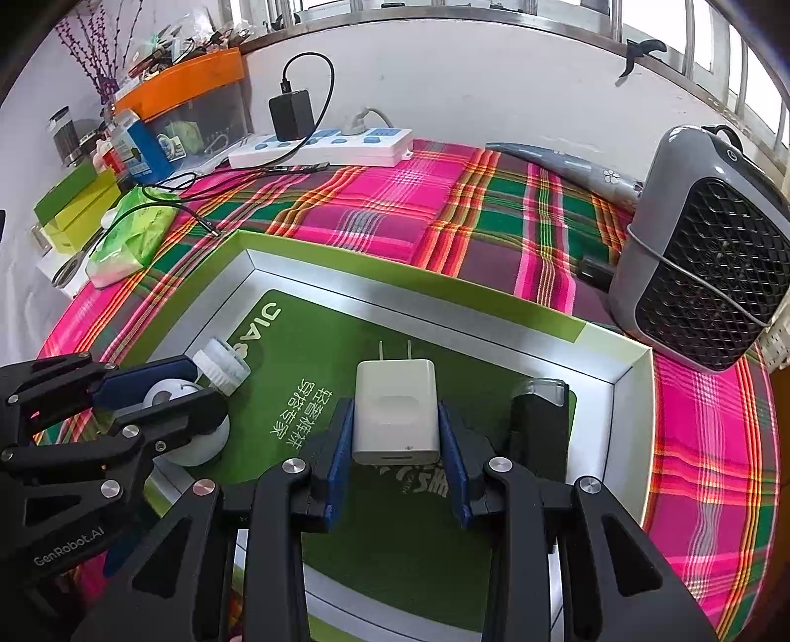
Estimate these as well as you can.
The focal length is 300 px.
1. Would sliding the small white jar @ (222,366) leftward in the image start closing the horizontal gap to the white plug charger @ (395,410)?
No.
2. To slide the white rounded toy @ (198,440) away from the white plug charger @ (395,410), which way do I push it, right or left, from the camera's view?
Left.
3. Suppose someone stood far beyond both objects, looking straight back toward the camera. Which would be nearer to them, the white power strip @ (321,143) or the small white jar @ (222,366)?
The white power strip.
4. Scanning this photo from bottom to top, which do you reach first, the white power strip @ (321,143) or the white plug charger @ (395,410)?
The white plug charger.
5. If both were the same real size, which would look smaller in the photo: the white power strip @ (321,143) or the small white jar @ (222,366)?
The white power strip.
